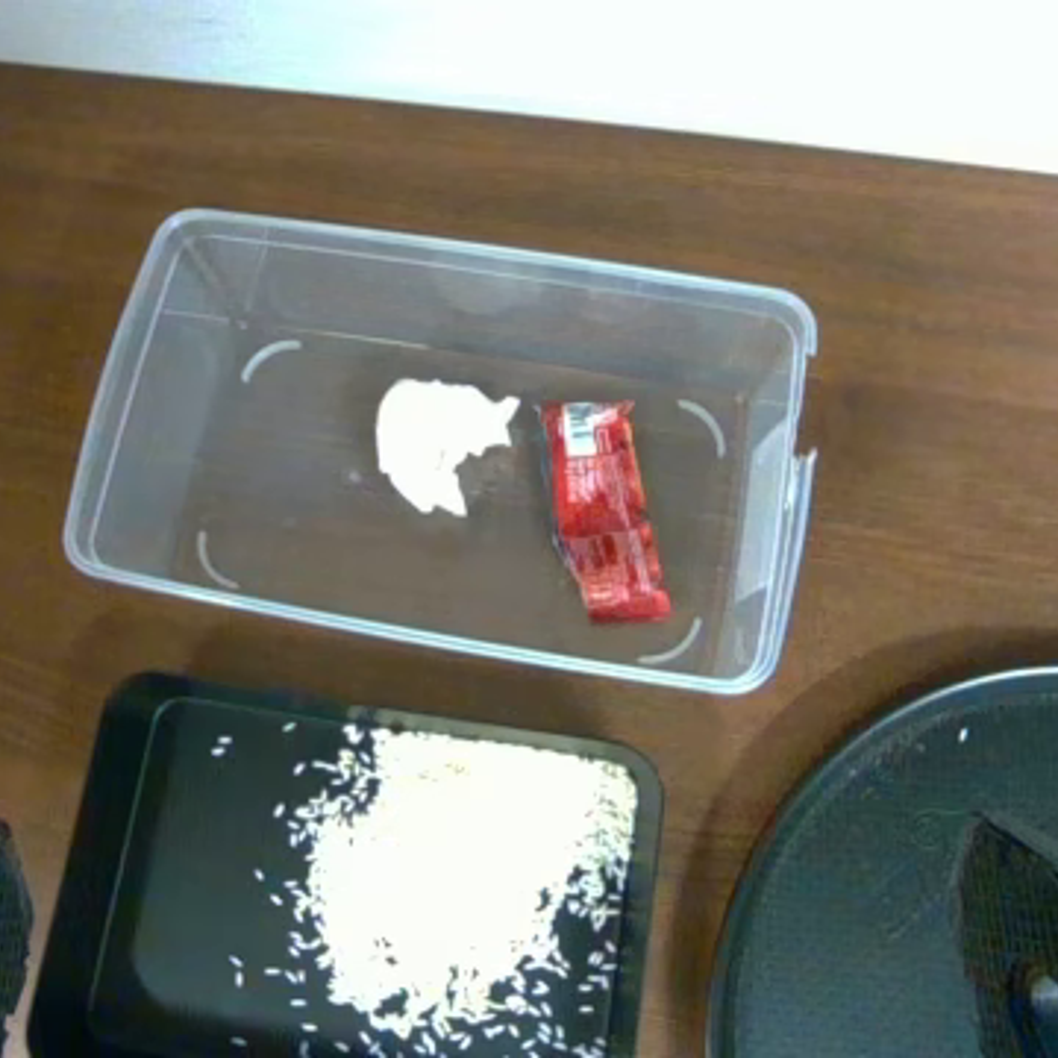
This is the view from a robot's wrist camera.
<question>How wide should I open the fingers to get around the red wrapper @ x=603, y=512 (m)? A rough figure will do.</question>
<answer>0.05 m</answer>
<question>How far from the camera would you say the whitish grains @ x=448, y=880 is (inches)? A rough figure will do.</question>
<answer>18 in</answer>
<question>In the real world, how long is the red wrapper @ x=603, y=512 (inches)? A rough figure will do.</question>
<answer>5 in</answer>
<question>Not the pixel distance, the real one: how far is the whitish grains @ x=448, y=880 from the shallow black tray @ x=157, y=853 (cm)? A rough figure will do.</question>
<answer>15 cm</answer>
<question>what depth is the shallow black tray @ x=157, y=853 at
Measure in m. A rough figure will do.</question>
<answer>0.48 m</answer>
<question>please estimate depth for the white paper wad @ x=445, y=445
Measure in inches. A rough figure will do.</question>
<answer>20 in</answer>
